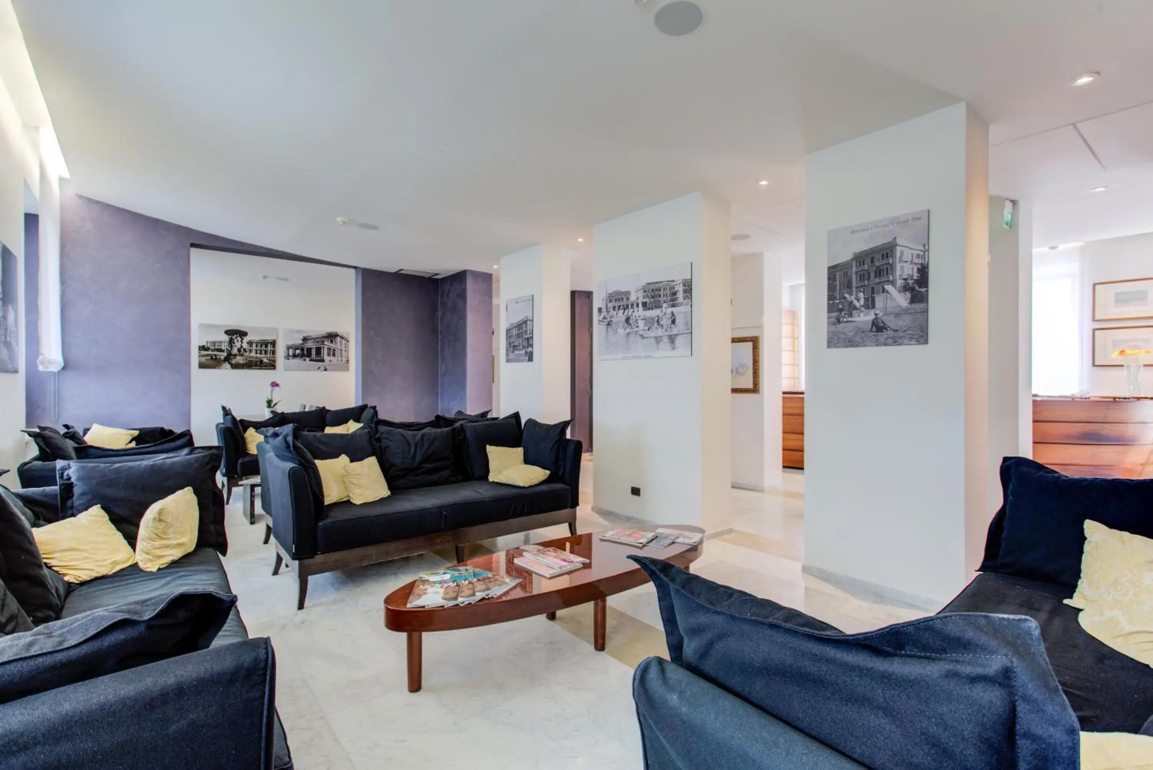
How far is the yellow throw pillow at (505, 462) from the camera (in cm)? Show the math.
Opposite edges: (487, 461), (524, 461)
Actual size ≈ 28.5 cm
Apparent size = 524 - 487 = 37 px
Focal length ≈ 550 px
Distance = focal length · actual size / apparent size = 550 · 28.5 / 37 = 423.6 cm
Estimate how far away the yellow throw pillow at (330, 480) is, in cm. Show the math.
Opposite edges: (332, 458), (331, 504)
Actual size ≈ 29.2 cm
Apparent size = √((332 - 331)² + (504 - 458)²) = 46 px
Distance = focal length · actual size / apparent size = 550 · 29.2 / 46 = 349.1 cm
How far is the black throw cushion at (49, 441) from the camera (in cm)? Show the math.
Opposite edges: (22, 430), (76, 458)
Actual size ≈ 39.5 cm
Apparent size = √((76 - 22)² + (458 - 430)²) = 61 px
Distance = focal length · actual size / apparent size = 550 · 39.5 / 61 = 356.1 cm
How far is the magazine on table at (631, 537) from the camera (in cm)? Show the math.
Opposite edges: (600, 538), (656, 533)
Actual size ≈ 32.7 cm
Apparent size = √((656 - 600)² + (538 - 533)²) = 56 px
Distance = focal length · actual size / apparent size = 550 · 32.7 / 56 = 321.2 cm
